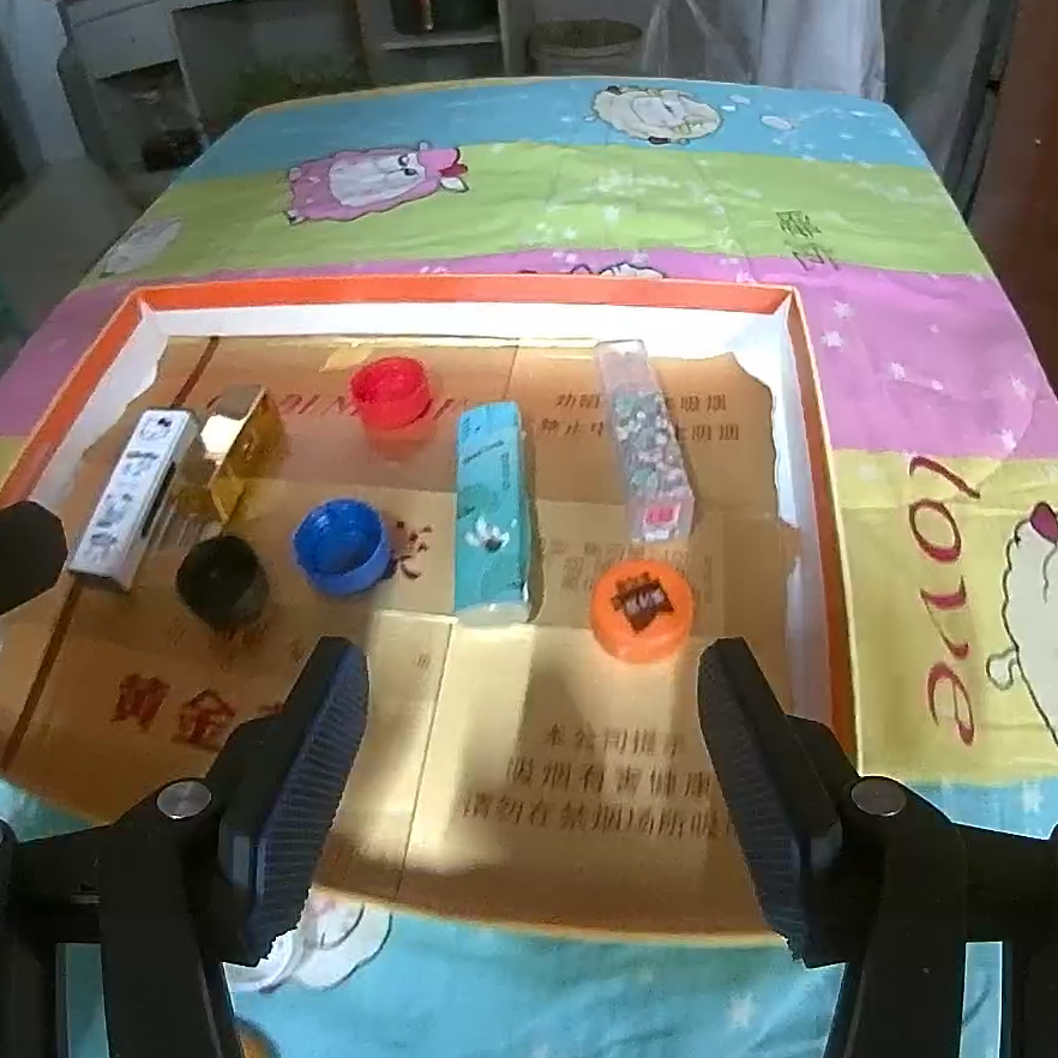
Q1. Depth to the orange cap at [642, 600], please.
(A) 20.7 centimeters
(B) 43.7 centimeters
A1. A

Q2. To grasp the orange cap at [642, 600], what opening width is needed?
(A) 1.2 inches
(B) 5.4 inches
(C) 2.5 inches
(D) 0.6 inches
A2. A

